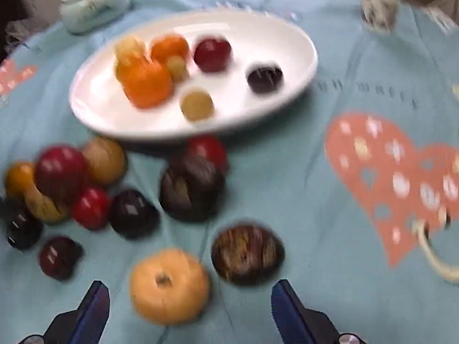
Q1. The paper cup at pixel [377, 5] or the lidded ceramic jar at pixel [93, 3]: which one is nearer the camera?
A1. The paper cup.

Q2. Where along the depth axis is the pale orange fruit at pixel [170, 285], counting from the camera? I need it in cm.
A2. 14.8cm.

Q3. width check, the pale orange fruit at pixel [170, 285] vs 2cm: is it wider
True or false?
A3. True.

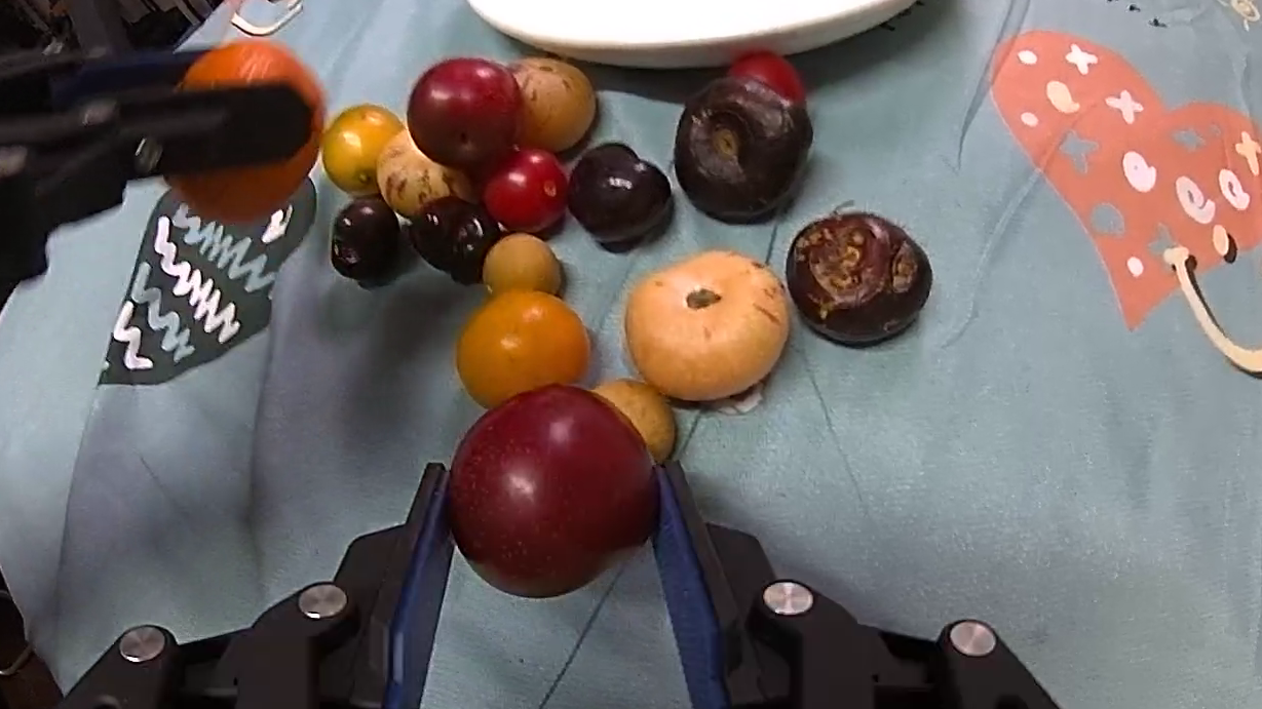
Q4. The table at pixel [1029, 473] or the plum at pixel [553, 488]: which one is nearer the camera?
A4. The plum.

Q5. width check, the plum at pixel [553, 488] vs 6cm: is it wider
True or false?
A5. False.

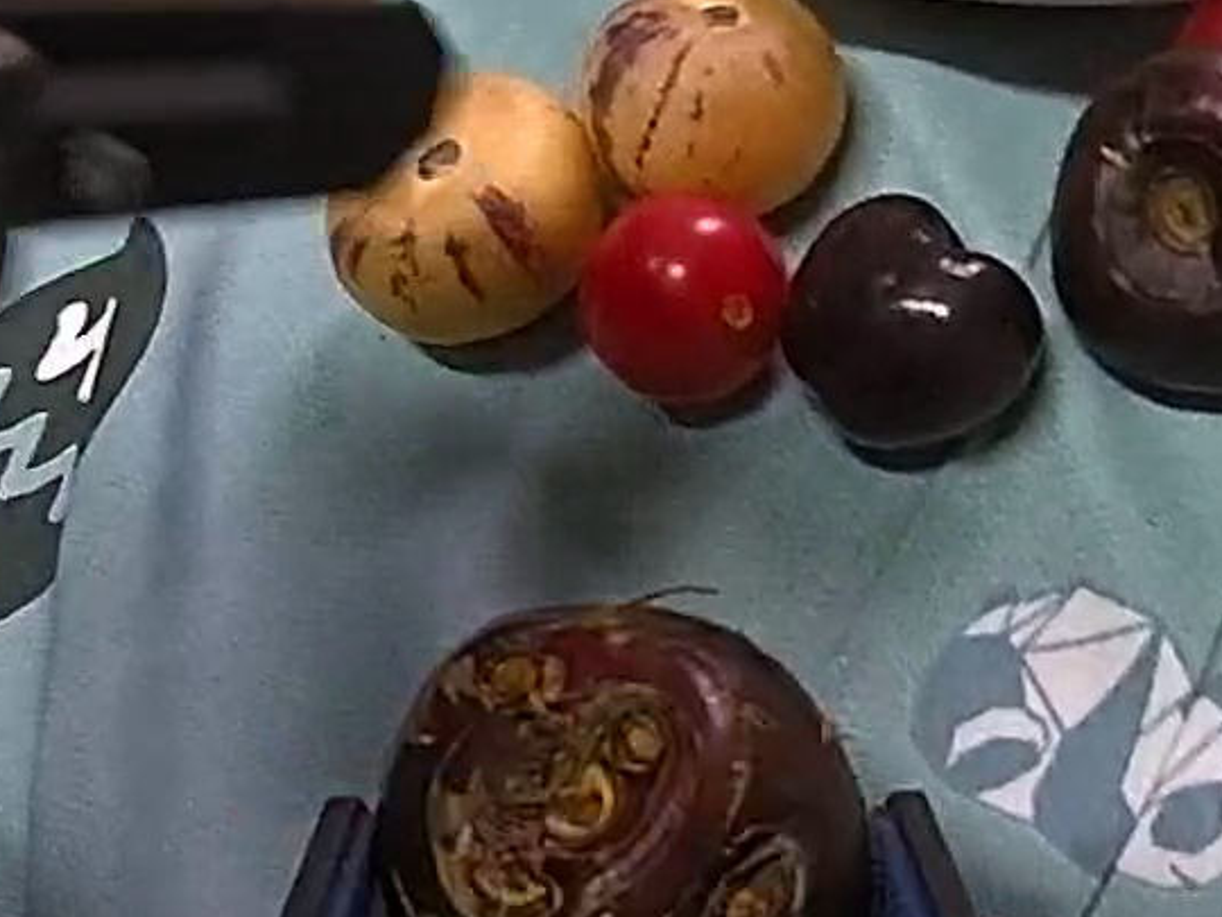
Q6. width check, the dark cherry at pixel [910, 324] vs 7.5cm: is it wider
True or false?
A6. False.

